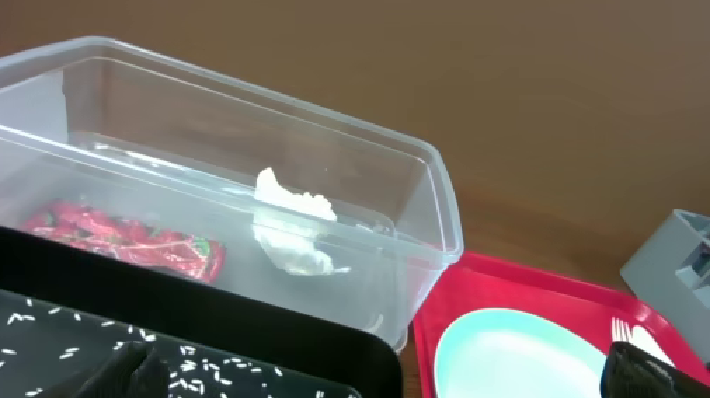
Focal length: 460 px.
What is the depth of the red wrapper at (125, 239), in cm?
30.7
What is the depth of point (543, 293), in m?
0.475
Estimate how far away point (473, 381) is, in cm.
33.1
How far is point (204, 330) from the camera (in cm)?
28.0
